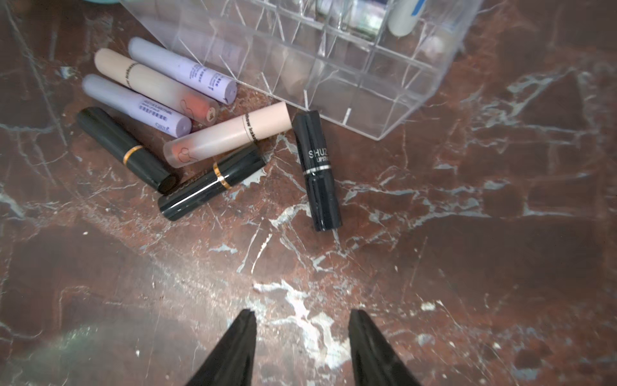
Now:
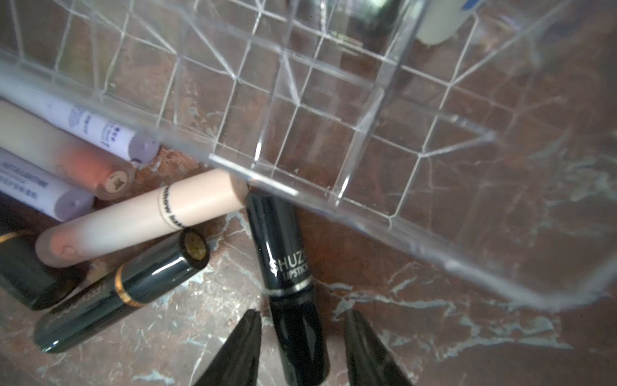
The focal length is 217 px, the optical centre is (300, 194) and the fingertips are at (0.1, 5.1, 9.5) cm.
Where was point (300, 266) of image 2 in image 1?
[325, 156]
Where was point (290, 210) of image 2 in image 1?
[320, 123]
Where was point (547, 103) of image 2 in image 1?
[468, 71]
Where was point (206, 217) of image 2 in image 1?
[269, 134]
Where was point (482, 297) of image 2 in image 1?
[435, 186]
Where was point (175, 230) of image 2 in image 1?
[250, 140]
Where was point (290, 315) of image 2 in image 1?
[319, 183]
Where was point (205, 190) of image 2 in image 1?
[271, 114]
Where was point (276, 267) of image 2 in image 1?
[312, 155]
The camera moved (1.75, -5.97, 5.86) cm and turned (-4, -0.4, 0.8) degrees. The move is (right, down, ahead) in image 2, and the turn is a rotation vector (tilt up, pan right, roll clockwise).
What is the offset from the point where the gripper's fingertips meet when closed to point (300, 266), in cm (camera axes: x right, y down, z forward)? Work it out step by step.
In image 1: (325, 156)
Lens distortion: small
With the camera's turn undone = (325, 156) rotated by (4, 0.4, -0.8) degrees = (326, 140)
Disparity in y = 140 - 266 = -126 px
Pixels from centre = 140 - 194 = -54 px
Depth = (focal length · move down - pixels from centre · move ahead) / disparity = (217 · (-5.97) - (-54) · 5.86) / (-126) = (-1295.49 - (-316.44)) / (-126) = -979.05 / (-126) = 7.8 cm
Right of the camera ≈ 0.0 cm
Down from the camera ≈ 2.4 cm
From the fingertips = (right, down, depth) - fingertips = (0.0, 2.4, 7.8) - (0.1, 5.1, 9.5) = (-0.1, -2.7, -1.7) cm
If I closed now, would that point be between the fingertips? no
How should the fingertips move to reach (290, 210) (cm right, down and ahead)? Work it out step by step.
In image 1: (320, 123)
Lens distortion: small, but non-square pixels can throw off triangulation
Depth by eye ≈ 8.7 cm
Right of the camera = (x - centre x) · depth / focal length = (290 - 300) · 8.7 / 217 = -0.4 cm
Down from the camera = (y - centre y) · depth / focal length = (210 - 194) · 8.7 / 217 = 0.6 cm
From the fingertips = (right, down, depth) - fingertips = (-0.4, 0.6, 8.7) - (0.1, 5.1, 9.5) = (-0.5, -4.5, -0.8) cm
If I closed now, would that point be between the fingertips? no
